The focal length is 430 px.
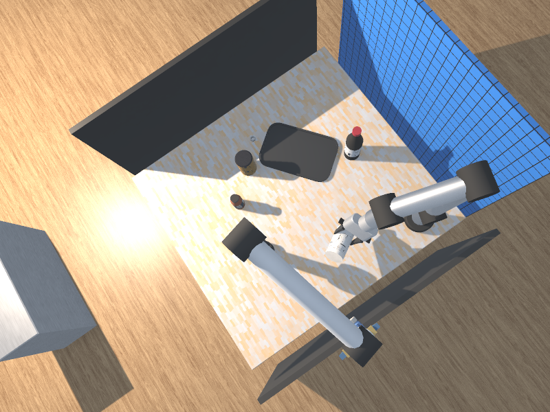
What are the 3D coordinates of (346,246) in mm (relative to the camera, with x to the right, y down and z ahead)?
(239, 137, 1439)

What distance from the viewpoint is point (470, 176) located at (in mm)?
1085

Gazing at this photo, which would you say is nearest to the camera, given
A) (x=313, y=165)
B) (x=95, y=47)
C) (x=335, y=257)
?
(x=335, y=257)

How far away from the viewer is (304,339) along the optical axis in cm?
211.0

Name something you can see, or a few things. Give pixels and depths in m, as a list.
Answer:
- bottle (339, 246): 1.427 m
- can (245, 163): 1.556 m
- tray (298, 152): 1.669 m

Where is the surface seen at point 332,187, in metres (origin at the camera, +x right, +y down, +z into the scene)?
(0.218, -0.072, 1.631)

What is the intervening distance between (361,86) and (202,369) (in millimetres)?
1555

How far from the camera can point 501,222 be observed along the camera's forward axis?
83.86 inches

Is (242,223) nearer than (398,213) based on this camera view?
Yes

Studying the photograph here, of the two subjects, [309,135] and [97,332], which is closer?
[309,135]

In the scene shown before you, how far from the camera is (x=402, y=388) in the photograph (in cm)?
202.1

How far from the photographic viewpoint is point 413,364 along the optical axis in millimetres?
2038

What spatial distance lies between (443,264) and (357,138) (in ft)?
1.712

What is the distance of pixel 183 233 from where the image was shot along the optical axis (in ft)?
5.420

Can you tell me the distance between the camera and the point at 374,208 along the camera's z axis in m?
1.240

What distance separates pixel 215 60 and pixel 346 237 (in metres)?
0.768

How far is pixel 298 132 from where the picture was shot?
168.6 cm

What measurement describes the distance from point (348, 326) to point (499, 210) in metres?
1.608
